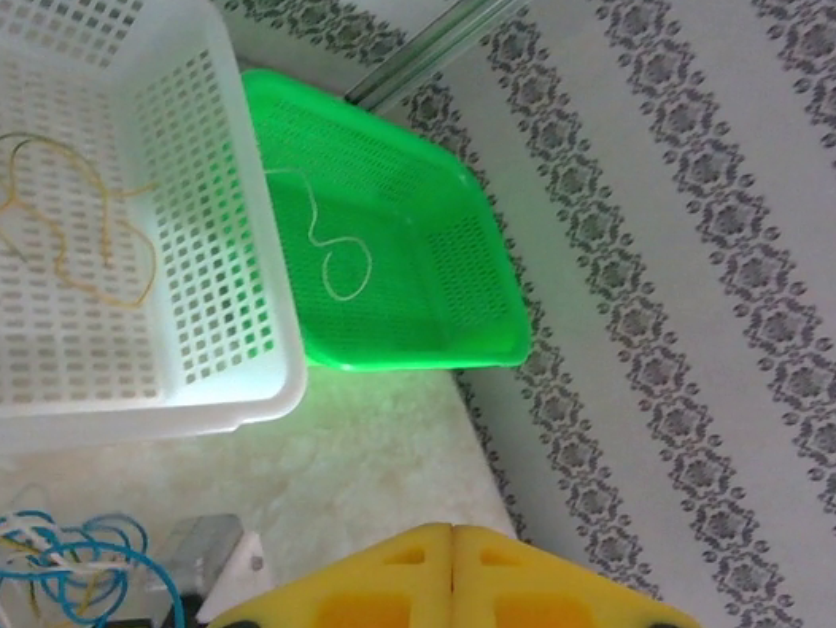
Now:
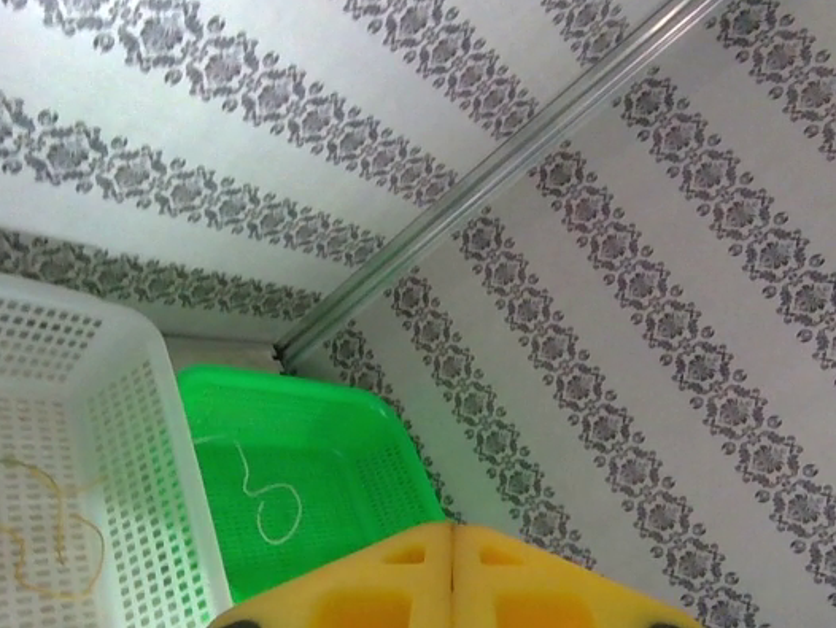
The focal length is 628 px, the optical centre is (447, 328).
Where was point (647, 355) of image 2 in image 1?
[806, 133]
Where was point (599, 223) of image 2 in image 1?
out of view
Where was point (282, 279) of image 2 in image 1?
[364, 0]
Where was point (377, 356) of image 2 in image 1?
[464, 119]
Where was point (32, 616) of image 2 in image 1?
[76, 317]
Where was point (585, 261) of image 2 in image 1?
[748, 6]
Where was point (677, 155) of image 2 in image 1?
out of view
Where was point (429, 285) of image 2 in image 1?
[538, 32]
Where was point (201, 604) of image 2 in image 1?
[264, 332]
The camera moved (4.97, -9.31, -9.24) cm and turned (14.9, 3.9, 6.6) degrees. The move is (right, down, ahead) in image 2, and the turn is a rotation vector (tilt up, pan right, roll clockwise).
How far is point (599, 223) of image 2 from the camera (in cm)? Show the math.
Same point in image 1: out of view, so can't triangulate
Estimated depth ≈ 77.9 cm
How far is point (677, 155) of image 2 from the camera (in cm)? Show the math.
Same point in image 1: out of view, so can't triangulate
Estimated depth ≈ 73.9 cm
